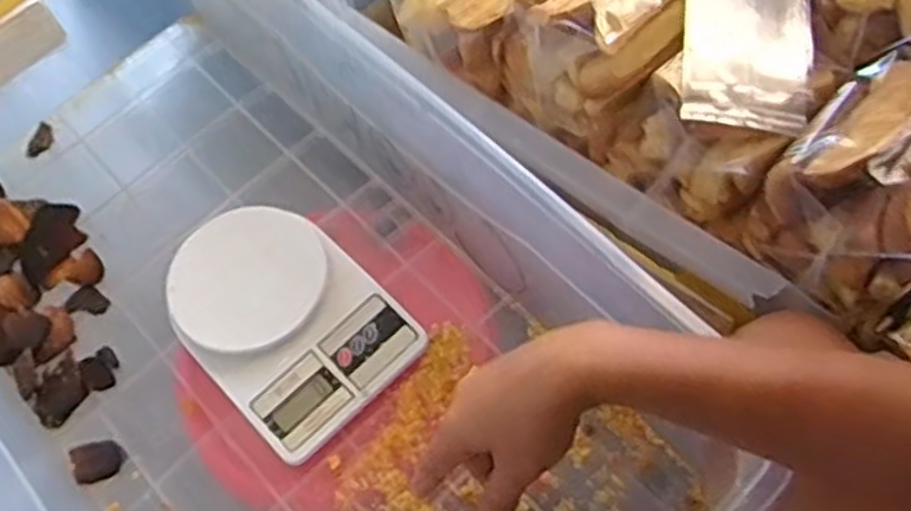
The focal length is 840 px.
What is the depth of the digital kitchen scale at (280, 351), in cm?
72.6
